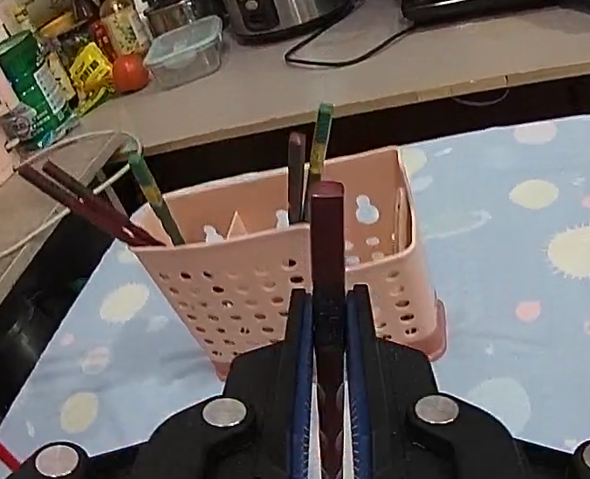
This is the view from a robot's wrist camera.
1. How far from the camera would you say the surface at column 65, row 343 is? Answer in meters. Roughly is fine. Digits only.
0.54
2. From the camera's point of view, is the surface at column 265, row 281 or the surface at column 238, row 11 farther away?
surface at column 238, row 11
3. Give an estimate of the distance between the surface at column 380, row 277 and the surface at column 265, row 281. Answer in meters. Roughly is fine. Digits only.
0.07
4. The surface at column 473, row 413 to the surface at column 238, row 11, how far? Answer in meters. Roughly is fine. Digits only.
0.96
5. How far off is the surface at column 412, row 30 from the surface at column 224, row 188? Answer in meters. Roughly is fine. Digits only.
0.56
